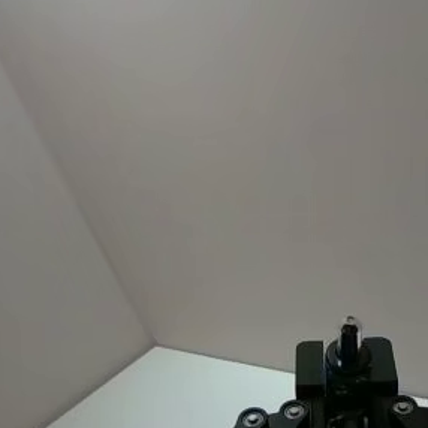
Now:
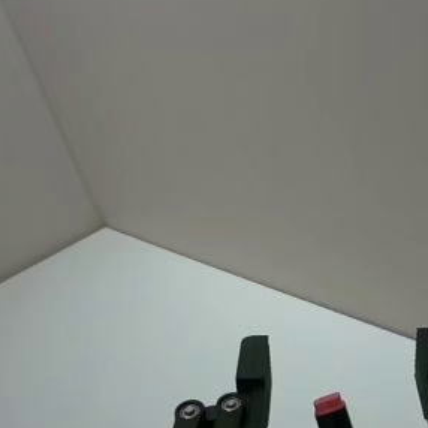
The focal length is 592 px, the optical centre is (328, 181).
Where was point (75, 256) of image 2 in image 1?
[132, 375]
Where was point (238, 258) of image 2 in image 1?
[281, 355]
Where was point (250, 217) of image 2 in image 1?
[288, 318]
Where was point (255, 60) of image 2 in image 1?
[281, 193]
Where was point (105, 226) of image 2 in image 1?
[155, 345]
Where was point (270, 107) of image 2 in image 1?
[296, 227]
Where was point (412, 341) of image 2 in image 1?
out of view
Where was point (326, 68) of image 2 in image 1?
[339, 194]
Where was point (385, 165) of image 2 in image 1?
[394, 262]
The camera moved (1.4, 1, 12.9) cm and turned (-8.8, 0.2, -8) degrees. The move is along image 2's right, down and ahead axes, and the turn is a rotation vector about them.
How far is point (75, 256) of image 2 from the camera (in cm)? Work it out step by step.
Match in image 1: (132, 375)
Lens distortion: small
With the camera's turn undone = (132, 375) rotated by (8.8, -0.2, 8) degrees = (118, 251)
Parallax in x = 118 − 75 = 43 px
Pixels from centre = 118 − 328 = -210 px
Depth = (focal length × move right − pixels from centre × move ahead) ÷ parallax = (592 × 1.4 − (-210) × 12.9) ÷ 43 = (828.8 − (-2709)) ÷ 43 = 3537.8 ÷ 43 = 82.3 cm
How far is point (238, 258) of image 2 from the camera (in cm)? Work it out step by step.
Match in image 1: (281, 355)
Lens distortion: small
With the camera's turn undone = (281, 355) rotated by (8.8, -0.2, 8) degrees = (264, 252)
Parallax in x = 264 − 238 = 26 px
Pixels from centre = 264 − 328 = -64 px
Depth = (focal length × move right − pixels from centre × move ahead) ÷ parallax = (592 × 1.4 − (-64) × 12.9) ÷ 26 = (828.8 − (-825.6)) ÷ 26 = 1654.4 ÷ 26 = 63.6 cm
